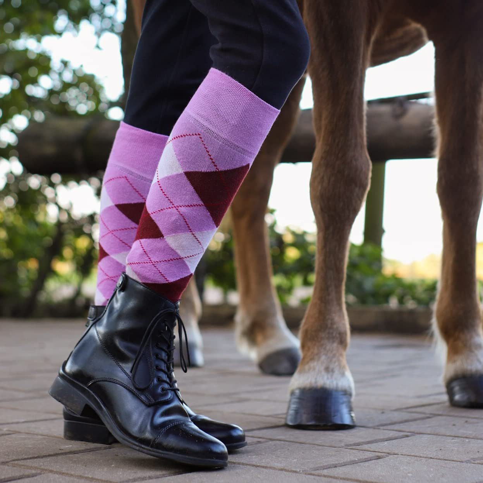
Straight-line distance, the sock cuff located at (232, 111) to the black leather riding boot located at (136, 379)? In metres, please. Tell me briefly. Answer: 0.40 m
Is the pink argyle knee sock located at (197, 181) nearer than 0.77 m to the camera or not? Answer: No.
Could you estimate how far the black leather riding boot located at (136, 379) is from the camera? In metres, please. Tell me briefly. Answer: That's 1.57 m.
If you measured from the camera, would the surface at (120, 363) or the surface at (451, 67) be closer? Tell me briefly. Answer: The nearer one is the surface at (120, 363).
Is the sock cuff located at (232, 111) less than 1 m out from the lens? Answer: No.
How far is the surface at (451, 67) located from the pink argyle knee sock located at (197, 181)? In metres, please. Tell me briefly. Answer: Straight line: 0.76 m.
